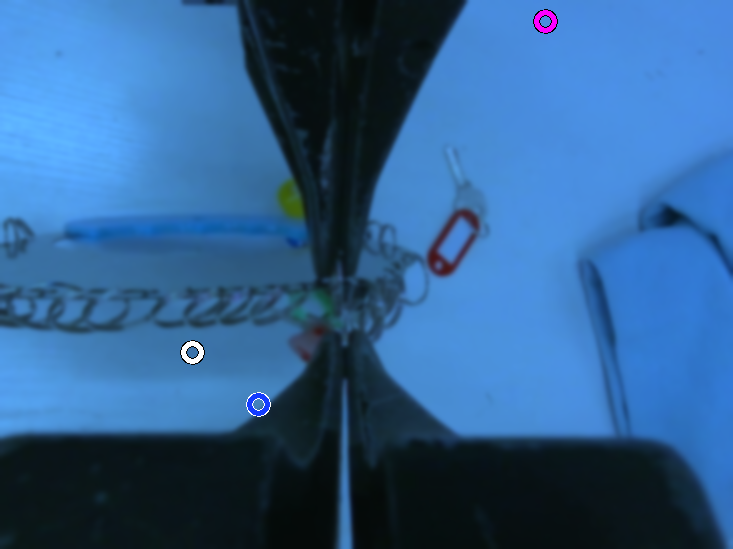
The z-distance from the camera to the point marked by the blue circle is 10.8 inches.
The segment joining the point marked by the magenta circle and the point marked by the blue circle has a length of 13.0 inches.
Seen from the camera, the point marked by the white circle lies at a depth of 10.2 inches.
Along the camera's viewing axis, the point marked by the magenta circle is 14.8 inches out.
